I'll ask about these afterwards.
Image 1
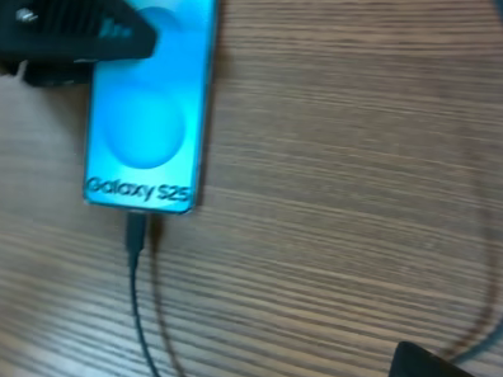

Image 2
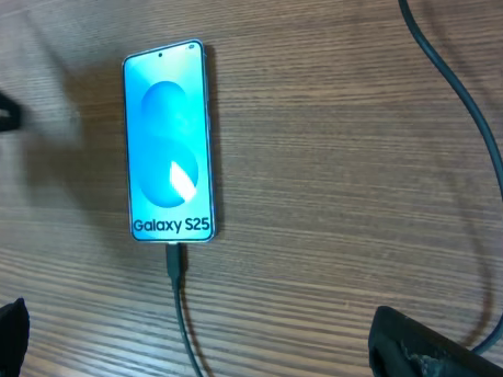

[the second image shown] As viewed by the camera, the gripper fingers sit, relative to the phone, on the right.
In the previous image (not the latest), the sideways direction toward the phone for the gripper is left.
